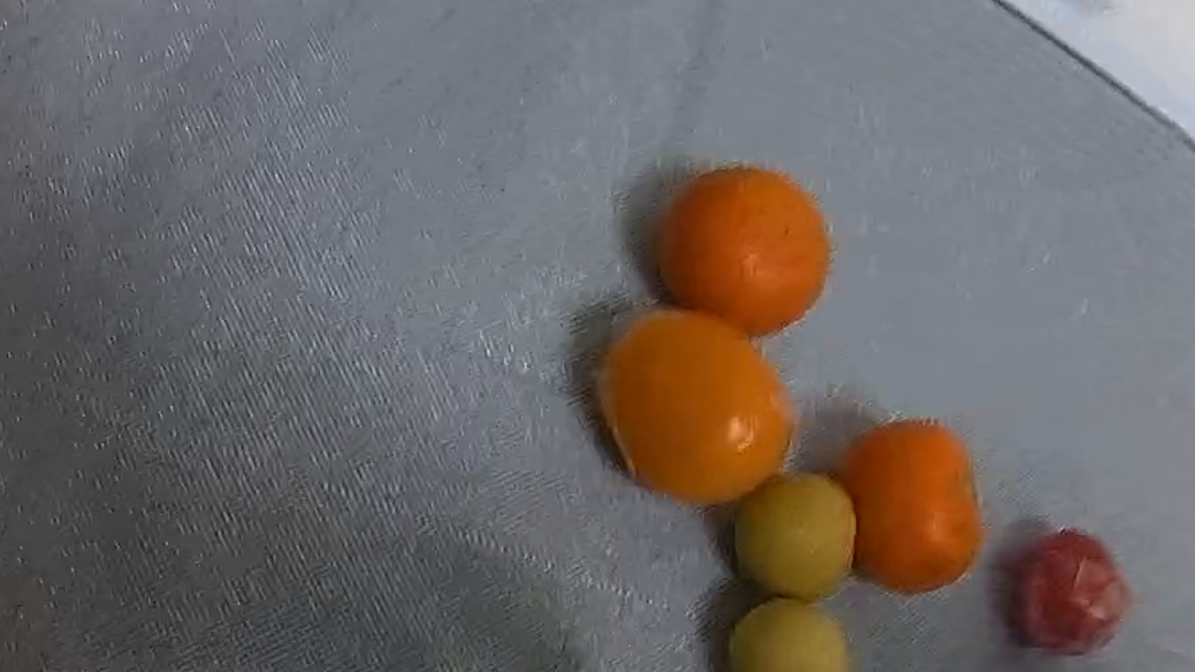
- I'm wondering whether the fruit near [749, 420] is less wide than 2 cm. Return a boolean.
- False
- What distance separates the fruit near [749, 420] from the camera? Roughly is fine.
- 20 cm or so.
